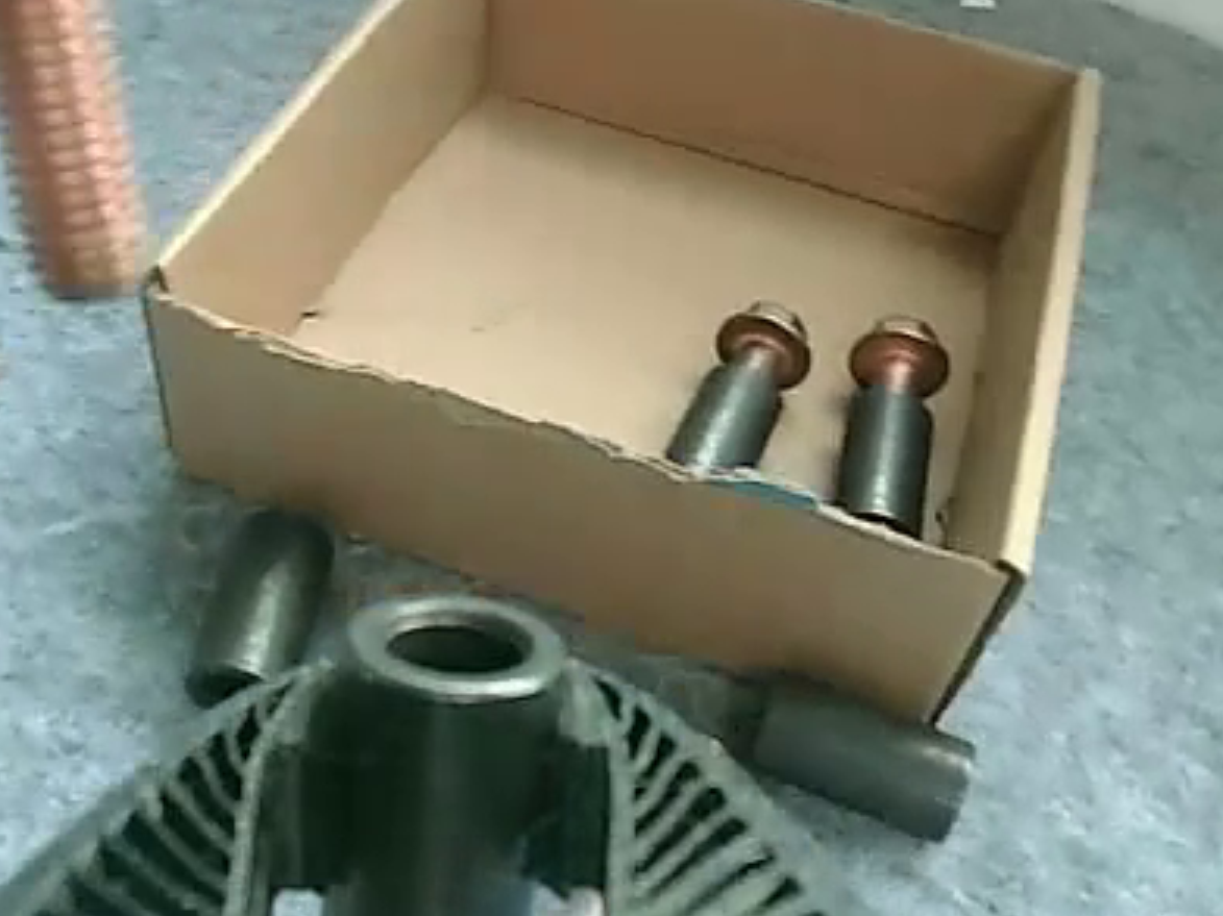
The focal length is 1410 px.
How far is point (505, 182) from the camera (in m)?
0.348
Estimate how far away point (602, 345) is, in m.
0.313
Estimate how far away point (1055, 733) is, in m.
0.256
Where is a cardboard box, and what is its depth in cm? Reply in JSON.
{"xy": [439, 307], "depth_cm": 31.6}
